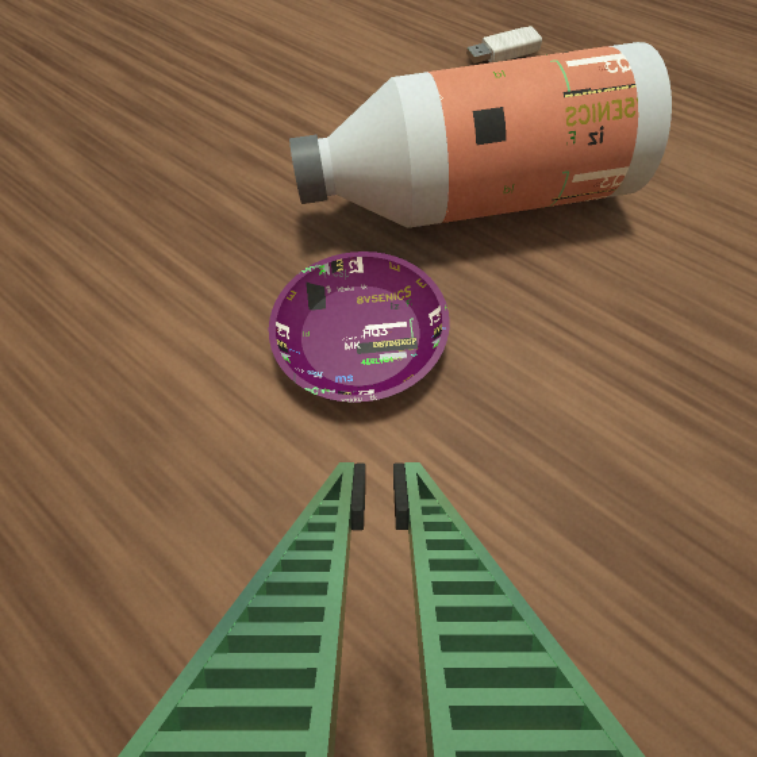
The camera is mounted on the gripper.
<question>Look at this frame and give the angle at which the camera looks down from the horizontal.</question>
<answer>Roughly 61 deg.</answer>
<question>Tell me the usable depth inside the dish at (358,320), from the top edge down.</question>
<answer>Roughly 1.0 centimeters.</answer>
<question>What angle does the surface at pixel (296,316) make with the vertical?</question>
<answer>Roughly 48 deg.</answer>
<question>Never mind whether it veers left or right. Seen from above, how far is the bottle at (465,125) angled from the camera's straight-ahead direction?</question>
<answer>Roughly 86 deg.</answer>
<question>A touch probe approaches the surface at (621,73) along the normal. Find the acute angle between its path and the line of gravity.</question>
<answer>Roughly 15 deg.</answer>
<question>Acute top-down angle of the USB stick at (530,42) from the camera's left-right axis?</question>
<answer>Roughly 20 deg.</answer>
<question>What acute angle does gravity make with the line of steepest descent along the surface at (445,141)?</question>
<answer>Roughly 45 deg.</answer>
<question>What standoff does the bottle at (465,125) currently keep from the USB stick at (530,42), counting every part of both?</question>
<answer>Roughly 8.5 centimeters.</answer>
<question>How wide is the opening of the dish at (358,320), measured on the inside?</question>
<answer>Roughly 7.5 centimeters.</answer>
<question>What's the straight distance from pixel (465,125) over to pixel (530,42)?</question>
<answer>Roughly 17.2 centimeters.</answer>
